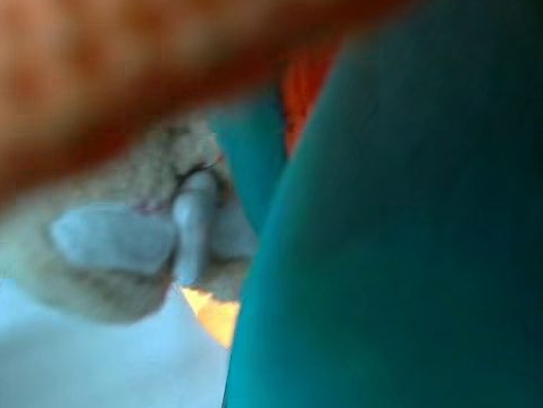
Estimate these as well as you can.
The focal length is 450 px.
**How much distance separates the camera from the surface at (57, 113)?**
Estimated at 5.1 centimetres.

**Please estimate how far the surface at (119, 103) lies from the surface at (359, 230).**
I'd say 3.8 centimetres.

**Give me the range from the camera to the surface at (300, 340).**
Estimated at 6.2 centimetres.

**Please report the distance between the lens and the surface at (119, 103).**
Roughly 5.0 centimetres from the viewpoint.

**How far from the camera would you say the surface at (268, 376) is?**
6.9 centimetres from the camera.

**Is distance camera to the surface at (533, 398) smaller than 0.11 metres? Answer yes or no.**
Yes

